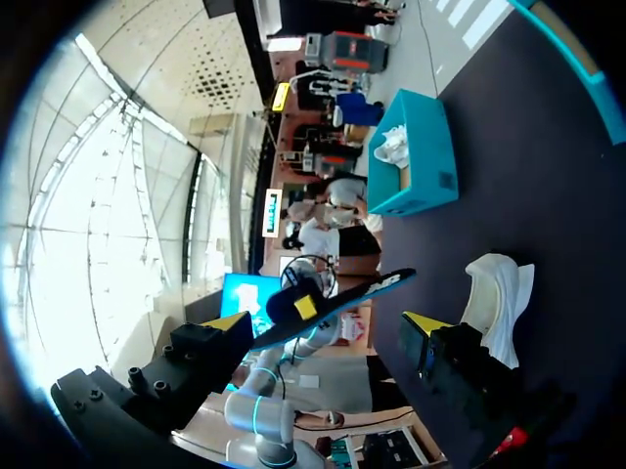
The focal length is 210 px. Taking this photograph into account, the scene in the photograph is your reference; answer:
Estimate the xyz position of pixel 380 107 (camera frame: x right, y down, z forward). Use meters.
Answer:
(0.956, -2.337, 3.007)

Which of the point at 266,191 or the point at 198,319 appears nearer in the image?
the point at 198,319

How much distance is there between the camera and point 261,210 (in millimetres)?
6941

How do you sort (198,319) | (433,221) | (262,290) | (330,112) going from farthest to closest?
(330,112), (198,319), (262,290), (433,221)

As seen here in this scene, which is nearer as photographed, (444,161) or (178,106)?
(444,161)

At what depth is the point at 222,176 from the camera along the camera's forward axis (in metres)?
5.508

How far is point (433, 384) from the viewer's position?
0.064 meters

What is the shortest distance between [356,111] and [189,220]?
5014 mm

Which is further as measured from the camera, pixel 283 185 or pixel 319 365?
pixel 283 185

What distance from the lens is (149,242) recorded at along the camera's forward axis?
344.7 centimetres

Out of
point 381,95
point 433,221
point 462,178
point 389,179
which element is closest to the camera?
point 462,178

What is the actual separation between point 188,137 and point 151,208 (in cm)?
247.2

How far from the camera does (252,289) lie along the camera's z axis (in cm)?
156.1

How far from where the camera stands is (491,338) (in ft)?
0.639

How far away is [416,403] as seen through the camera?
17.79 inches

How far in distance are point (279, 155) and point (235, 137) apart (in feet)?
6.072

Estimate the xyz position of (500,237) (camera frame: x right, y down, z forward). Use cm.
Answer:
(32.3, -0.4, 28.3)

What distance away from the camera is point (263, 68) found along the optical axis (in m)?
4.306

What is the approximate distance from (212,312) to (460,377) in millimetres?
6806

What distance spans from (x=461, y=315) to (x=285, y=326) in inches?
15.08

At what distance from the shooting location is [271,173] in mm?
6900

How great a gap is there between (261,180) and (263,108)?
8.339 ft

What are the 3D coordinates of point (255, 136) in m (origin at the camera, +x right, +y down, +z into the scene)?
(-2.419, -3.551, 6.101)
